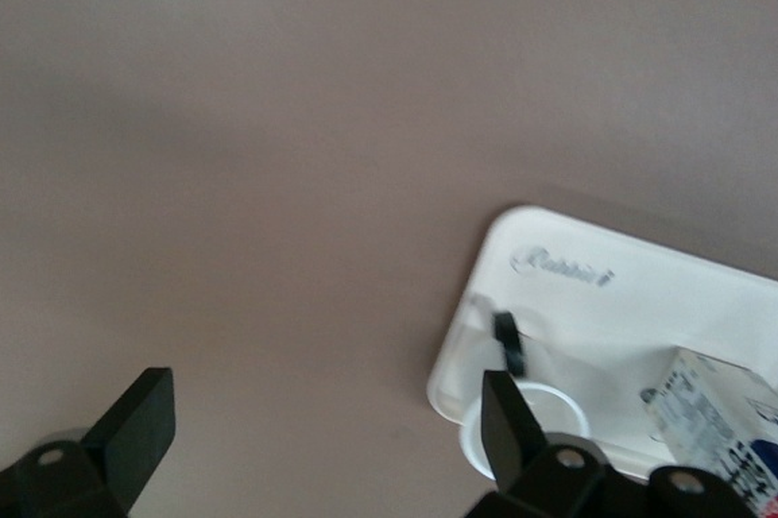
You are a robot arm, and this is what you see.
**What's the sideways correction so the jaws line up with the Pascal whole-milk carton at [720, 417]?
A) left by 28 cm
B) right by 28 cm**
B)

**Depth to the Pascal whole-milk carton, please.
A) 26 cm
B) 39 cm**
B)

